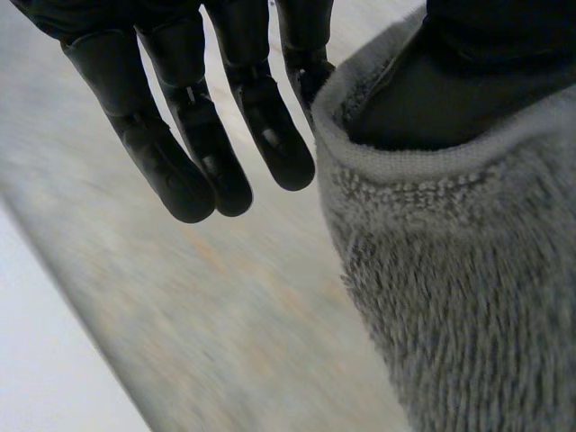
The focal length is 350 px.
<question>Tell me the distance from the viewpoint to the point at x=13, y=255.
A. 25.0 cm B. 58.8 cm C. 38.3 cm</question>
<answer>B. 58.8 cm</answer>
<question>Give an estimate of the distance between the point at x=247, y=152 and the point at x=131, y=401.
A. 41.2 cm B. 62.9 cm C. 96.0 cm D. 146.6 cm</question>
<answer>A. 41.2 cm</answer>
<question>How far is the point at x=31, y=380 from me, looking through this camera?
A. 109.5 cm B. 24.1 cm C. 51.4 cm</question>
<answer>C. 51.4 cm</answer>
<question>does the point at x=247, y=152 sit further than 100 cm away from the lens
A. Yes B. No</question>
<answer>B. No</answer>
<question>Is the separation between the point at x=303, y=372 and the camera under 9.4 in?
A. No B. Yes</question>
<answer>A. No</answer>
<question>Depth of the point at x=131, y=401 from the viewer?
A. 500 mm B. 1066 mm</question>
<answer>A. 500 mm</answer>
